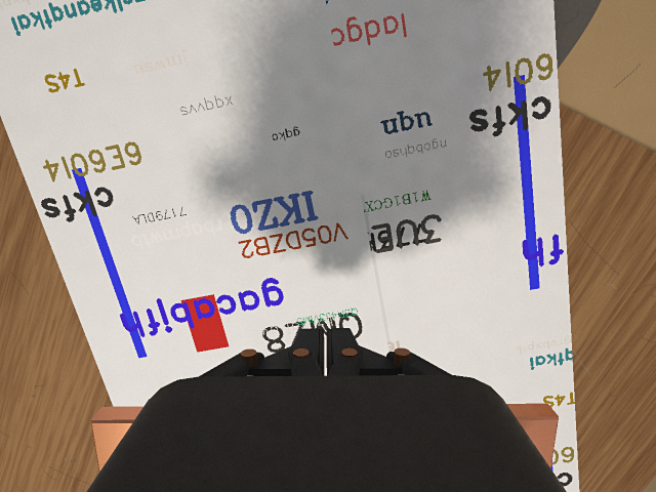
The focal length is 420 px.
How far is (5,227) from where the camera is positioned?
17.6 centimetres

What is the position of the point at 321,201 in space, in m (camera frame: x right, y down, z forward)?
(-0.003, -0.018, 0.171)

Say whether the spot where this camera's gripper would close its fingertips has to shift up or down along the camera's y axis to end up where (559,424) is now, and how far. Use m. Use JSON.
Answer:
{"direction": "down", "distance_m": 0.048}

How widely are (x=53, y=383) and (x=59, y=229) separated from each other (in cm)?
7.5

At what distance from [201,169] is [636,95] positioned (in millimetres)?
168

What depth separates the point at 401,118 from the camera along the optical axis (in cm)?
16.1

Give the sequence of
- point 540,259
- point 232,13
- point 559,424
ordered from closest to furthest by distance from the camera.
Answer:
1. point 232,13
2. point 540,259
3. point 559,424

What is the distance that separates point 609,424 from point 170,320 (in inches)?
8.10

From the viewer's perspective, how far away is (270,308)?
0.18 m

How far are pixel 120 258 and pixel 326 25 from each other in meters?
0.12

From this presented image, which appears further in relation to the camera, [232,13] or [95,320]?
[95,320]

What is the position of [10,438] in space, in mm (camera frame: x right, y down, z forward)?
(-153, 93, 205)

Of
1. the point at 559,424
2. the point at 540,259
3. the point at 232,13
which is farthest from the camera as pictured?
the point at 559,424

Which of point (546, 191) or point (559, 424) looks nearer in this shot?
point (546, 191)

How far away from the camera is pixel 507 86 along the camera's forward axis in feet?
0.52

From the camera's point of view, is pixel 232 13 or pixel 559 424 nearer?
pixel 232 13

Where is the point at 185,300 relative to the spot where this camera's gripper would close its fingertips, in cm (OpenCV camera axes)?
(-6.1, -1.1, 3.8)

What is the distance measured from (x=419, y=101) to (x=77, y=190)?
0.14 meters

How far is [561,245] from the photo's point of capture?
0.17 m

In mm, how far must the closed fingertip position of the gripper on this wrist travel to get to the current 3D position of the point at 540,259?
98

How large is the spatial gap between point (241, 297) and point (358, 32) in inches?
4.51

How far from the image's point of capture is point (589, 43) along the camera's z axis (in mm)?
155

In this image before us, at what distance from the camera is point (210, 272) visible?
0.18 m

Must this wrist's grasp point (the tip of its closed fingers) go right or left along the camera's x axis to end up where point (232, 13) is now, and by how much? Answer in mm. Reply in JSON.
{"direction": "left", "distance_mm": 34}

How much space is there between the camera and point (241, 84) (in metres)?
0.16

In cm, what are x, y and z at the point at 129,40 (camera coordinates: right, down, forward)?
(-7.3, -7.6, 15.6)

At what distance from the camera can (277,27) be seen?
0.15 meters
